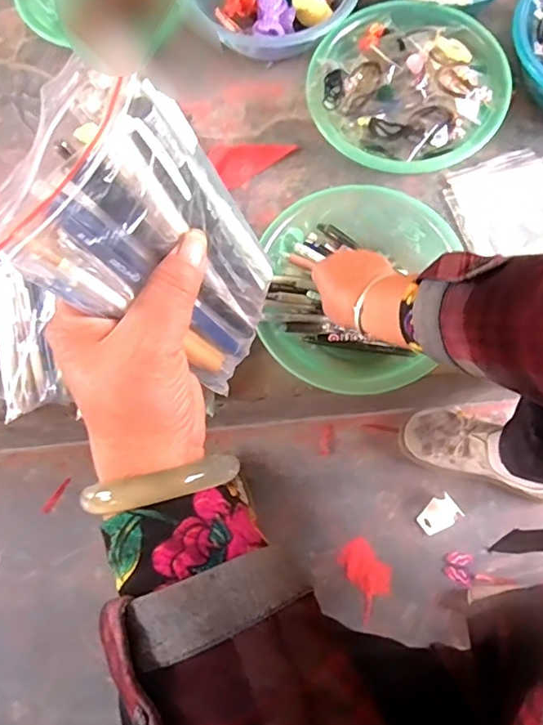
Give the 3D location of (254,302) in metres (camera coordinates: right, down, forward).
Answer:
(-0.010, -0.035, 0.326)

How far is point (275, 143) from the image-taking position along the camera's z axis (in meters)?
0.729

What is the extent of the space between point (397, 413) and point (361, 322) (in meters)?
0.337

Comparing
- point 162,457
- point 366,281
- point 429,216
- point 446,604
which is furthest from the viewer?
point 446,604

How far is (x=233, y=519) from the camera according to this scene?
27.0 cm

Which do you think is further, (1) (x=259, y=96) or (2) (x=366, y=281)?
(1) (x=259, y=96)

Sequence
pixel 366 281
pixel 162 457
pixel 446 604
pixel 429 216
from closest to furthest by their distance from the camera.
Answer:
pixel 162 457 < pixel 366 281 < pixel 429 216 < pixel 446 604

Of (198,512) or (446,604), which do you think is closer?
(198,512)

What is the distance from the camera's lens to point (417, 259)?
2.091 feet

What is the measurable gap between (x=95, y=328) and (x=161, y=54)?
0.645 meters

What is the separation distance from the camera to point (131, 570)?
24.1 centimetres

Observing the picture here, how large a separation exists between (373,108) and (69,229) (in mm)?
536

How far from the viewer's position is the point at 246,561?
0.250m

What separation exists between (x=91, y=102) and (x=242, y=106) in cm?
57.6

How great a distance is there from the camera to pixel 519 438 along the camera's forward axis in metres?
0.603

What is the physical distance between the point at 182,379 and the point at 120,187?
0.274 ft

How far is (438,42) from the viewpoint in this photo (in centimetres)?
64.9

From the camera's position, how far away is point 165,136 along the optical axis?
0.775 ft

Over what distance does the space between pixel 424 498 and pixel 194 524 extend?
0.589 m

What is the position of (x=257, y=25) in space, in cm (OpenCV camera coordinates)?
(-1.6, -44.0, 71.7)

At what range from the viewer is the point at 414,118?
626 millimetres

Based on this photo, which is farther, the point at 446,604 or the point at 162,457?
the point at 446,604

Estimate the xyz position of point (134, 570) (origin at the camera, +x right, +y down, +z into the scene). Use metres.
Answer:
(-0.060, 0.092, 0.241)
